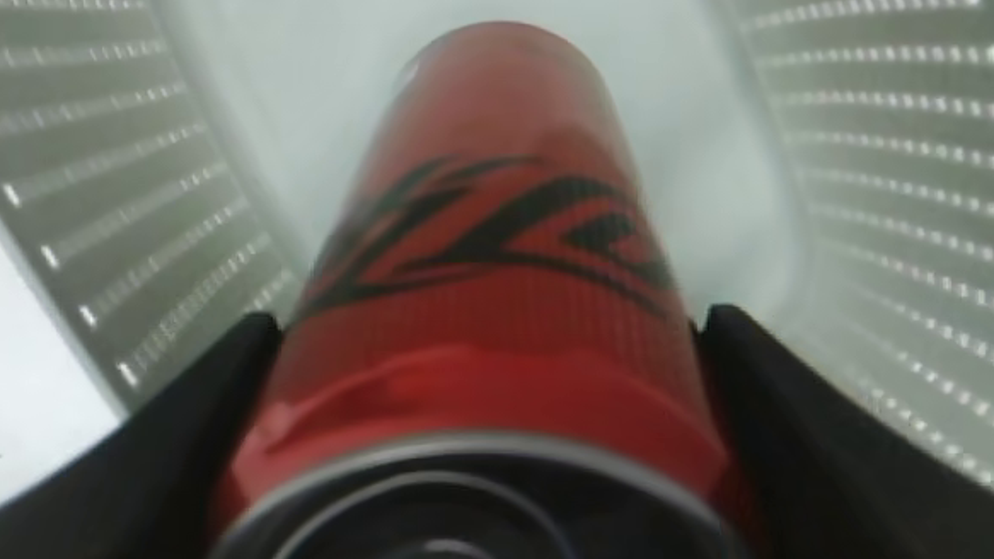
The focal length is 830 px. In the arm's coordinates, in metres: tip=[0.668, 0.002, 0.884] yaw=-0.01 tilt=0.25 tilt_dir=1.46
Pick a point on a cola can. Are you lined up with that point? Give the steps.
Cola can: pixel (490, 253)
Where the gripper would land: (495, 379)
Offset right in the picture ≈ -0.002 m
Offset up in the picture ≈ 0.026 m
Picture right, in the arm's axes = (cos(yaw), sin(yaw)) = (cos(-0.01), sin(-0.01)) = (1.000, -0.010)
Picture up, in the arm's axes = (-sin(yaw), cos(yaw)) = (0.010, 1.000)
Move = offset right * picture right + offset up * picture up = -0.002 * (1.000, -0.010) + 0.026 * (0.010, 1.000) = (-0.002, 0.026) m
Goal = tip + move = (0.668, 0.002) + (-0.002, 0.026) = (0.666, 0.028) m
Distance to move = sqrt((-0.002)^2 + 0.026^2) = 0.026 m
Lined up (within 0.02 m)? 0.026 >= 0.02, so no
